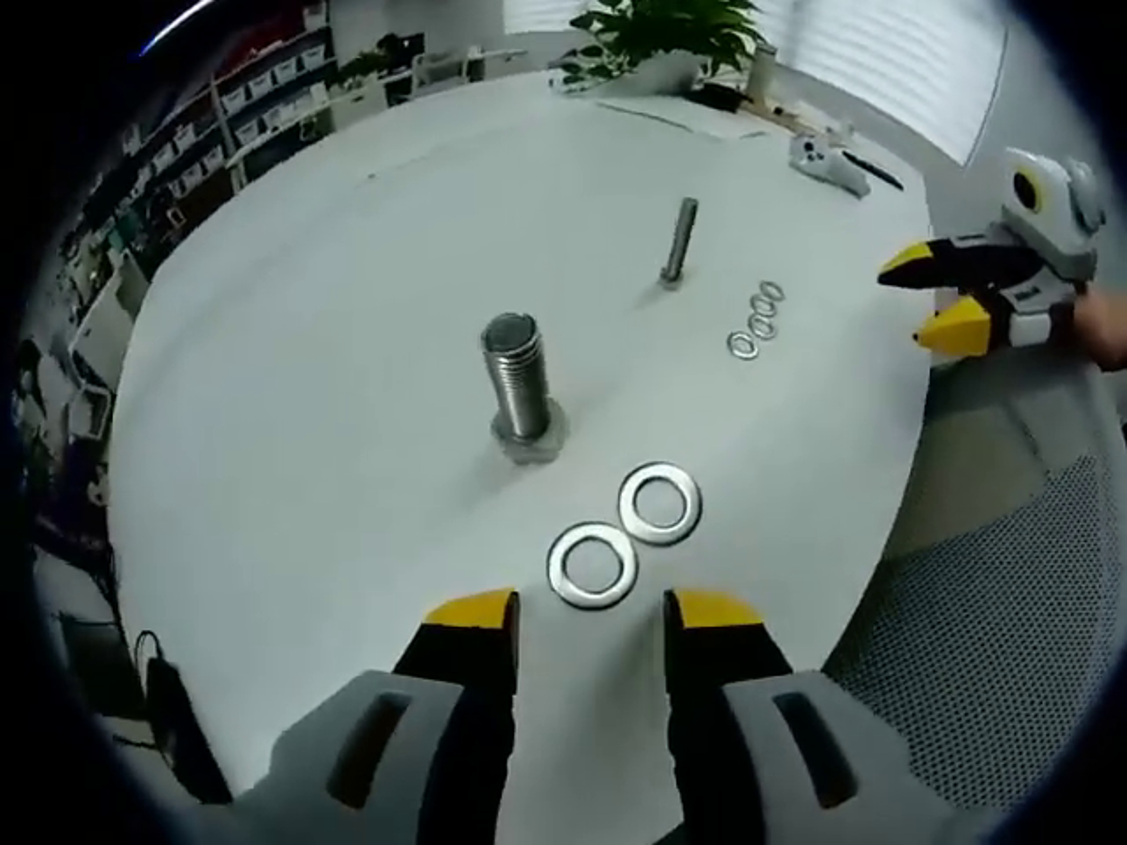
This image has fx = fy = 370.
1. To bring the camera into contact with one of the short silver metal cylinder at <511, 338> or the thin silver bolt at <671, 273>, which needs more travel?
the thin silver bolt
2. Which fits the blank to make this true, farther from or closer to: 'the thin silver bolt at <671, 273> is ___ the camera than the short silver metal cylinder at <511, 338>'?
farther from
